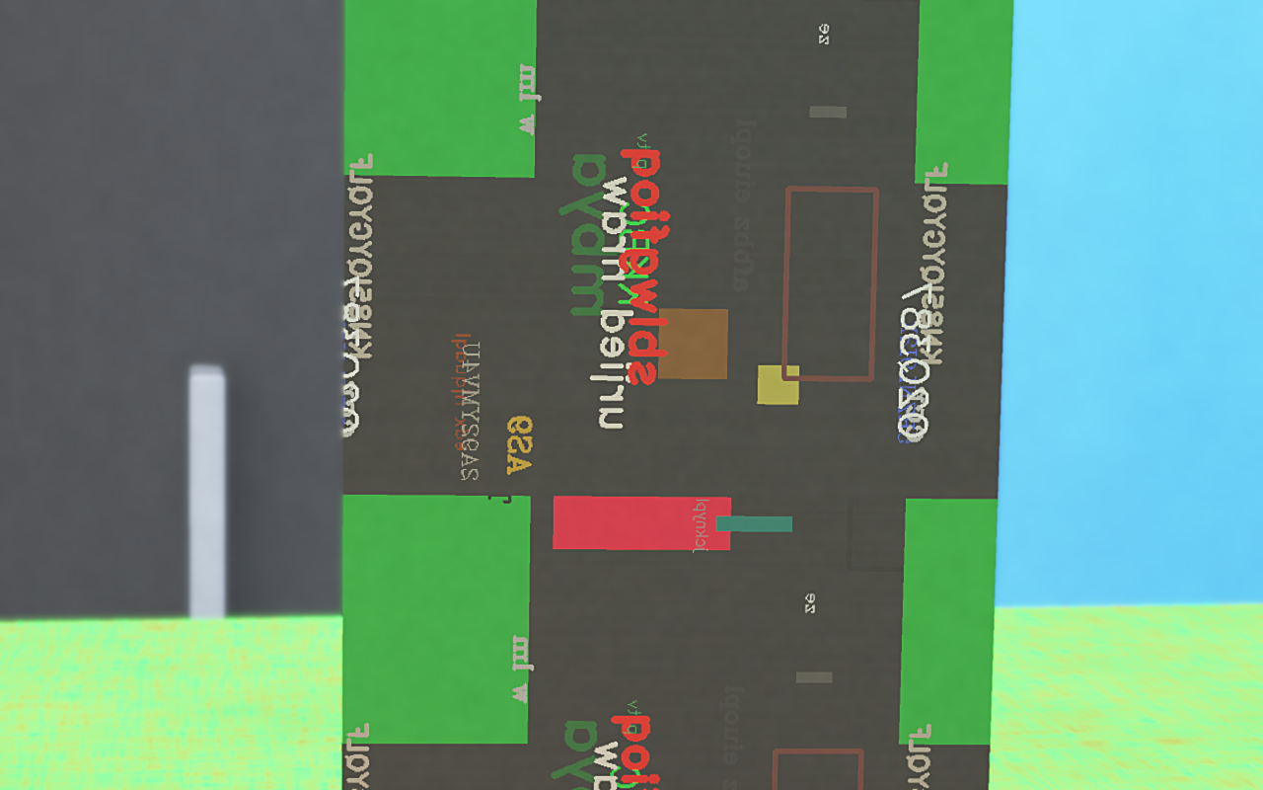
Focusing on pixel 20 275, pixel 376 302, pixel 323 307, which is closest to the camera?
pixel 376 302

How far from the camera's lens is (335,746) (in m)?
0.58

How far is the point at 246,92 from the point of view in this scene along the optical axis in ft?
11.70

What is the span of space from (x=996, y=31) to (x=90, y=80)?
3.44 metres

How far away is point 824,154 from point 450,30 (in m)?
0.05

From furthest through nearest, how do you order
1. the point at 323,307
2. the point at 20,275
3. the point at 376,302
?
1. the point at 20,275
2. the point at 323,307
3. the point at 376,302

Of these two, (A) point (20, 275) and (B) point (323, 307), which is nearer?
(B) point (323, 307)

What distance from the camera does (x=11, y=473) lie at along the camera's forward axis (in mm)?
3839

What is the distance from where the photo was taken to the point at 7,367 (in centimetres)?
382.5

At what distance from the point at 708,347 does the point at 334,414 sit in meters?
3.19

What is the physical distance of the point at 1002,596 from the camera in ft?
7.90

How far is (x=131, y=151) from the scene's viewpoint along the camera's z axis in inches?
144.68

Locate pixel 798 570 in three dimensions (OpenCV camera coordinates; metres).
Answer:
(0.024, 0.025, 0.380)

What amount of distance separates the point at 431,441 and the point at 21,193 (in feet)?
11.54

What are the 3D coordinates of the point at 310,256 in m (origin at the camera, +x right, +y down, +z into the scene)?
(-0.420, -0.181, 3.537)

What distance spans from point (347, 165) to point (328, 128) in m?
3.17

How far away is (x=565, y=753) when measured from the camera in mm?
381

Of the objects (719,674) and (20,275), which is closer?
(719,674)

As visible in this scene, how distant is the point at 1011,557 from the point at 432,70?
2.08 metres

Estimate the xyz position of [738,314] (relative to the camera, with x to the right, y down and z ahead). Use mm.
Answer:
(15, -11, 375)

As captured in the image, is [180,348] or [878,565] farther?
[180,348]

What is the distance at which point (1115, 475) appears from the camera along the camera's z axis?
2.41m

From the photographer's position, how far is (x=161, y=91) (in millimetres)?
3639
